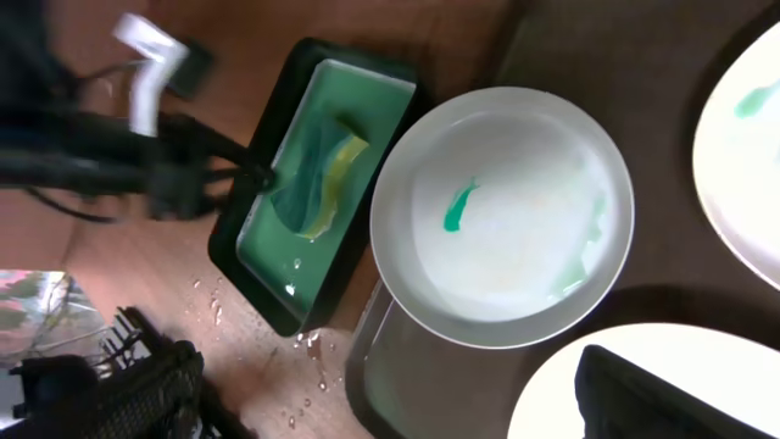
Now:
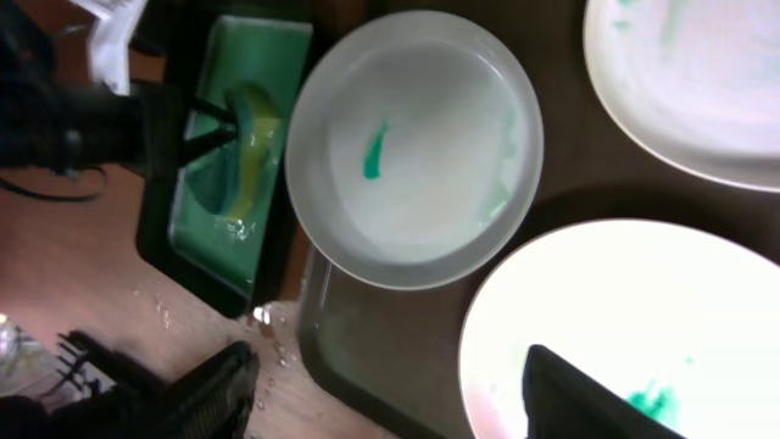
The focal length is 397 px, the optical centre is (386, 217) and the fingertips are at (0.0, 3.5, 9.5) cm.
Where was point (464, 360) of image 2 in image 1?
[514, 430]
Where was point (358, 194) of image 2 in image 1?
[434, 243]
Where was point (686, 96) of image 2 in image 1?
out of view
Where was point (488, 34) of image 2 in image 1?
[591, 121]
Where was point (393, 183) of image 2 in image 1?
[470, 239]
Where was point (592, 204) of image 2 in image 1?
[680, 305]
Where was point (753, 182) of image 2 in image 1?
out of view
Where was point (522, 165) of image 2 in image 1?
[605, 250]
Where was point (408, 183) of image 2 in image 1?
[486, 242]
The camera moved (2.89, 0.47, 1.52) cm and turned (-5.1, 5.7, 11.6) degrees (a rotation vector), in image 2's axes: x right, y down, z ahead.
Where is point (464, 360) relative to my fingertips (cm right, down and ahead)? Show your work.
Match in image 1: (514, 430)
Lens distortion: small
With the camera's turn undone = (514, 430) rotated by (5.1, -5.7, -11.6) degrees = (501, 357)
Parallax in x = 501 - 464 = 37 px
Pixels from centre = 501 - 386 = 115 px
Depth = (focal length · move right - pixels from centre · move ahead) / parallax = (397 · 2.89 - 115 · 1.52) / 37 = (1147.33 - 174.8) / 37 = 972.53 / 37 = 26.3 cm
Right of the camera = (x - centre x) · depth / focal length = (464 - 386) · 26.3 / 397 = 5.2 cm
Down from the camera = (y - centre y) · depth / focal length = (360 - 217) · 26.3 / 397 = 9.5 cm
Offset = (right, down, depth) - fingertips = (5.2, 9.5, 26.3) - (0.0, 3.5, 9.5) = (5.2, 6.0, 16.8) cm
Would closing now pinch that exact spot? no
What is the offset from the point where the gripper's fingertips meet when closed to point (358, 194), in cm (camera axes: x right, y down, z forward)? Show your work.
Match in image 1: (434, 243)
Lens distortion: small
With the camera's turn undone = (434, 243) rotated by (5.1, -5.7, -11.6) degrees = (395, 202)
Parallax in x = 395 - 358 = 37 px
Pixels from centre = 395 - 386 = 9 px
Depth = (focal length · move right - pixels from centre · move ahead) / parallax = (397 · 2.89 - 9 · 1.52) / 37 = (1147.33 - 13.68) / 37 = 1133.65 / 37 = 30.6 cm
Right of the camera = (x - centre x) · depth / focal length = (358 - 386) · 30.6 / 397 = -2.2 cm
Down from the camera = (y - centre y) · depth / focal length = (194 - 217) · 30.6 / 397 = -1.8 cm
Offset = (right, down, depth) - fingertips = (-2.2, -1.8, 30.6) - (0.0, 3.5, 9.5) = (-2.2, -5.3, 21.1) cm
Would closing now pinch that exact spot? no
